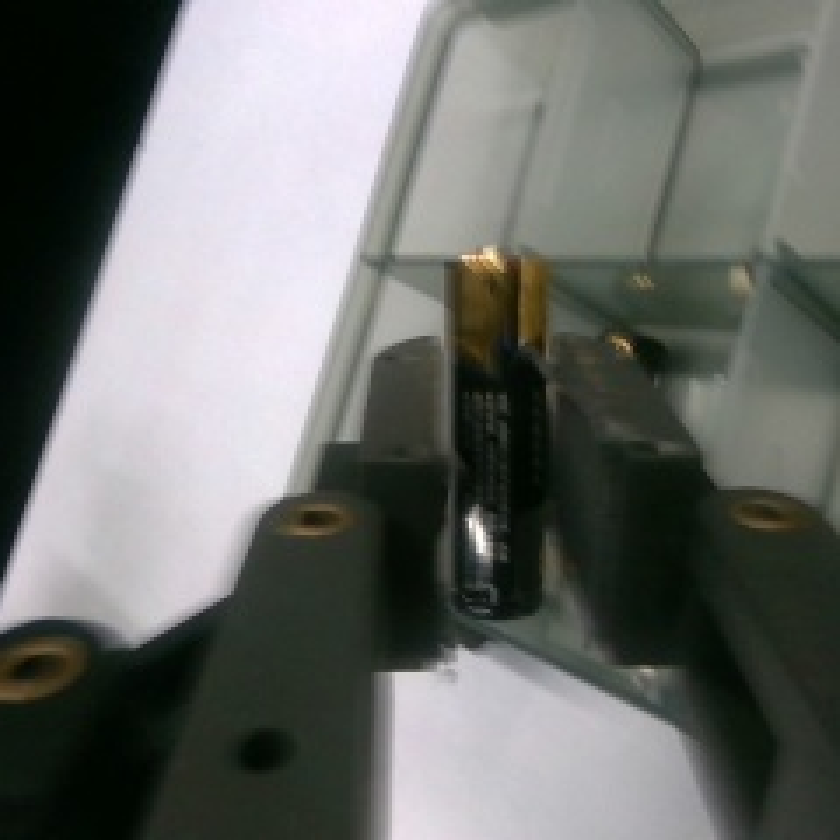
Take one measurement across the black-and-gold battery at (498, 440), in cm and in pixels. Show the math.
Physical size ≈ 4.7 cm
Edges: (493, 249), (503, 617)
Size in the image = sqrt((503 - 493)^2 + (617 - 249)^2) = 368 px
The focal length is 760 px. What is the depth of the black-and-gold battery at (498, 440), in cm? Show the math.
Distance = focal length * physical size / size in the image = 760 * 4.7 / 368 = 9.7 cm
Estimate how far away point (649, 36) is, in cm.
15.6
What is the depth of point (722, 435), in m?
0.106
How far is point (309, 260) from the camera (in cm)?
27.2
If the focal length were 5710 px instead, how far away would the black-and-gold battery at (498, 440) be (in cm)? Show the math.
Distance = focal length * physical size / size in the image = 5710 * 4.7 / 368 = 72.9 cm
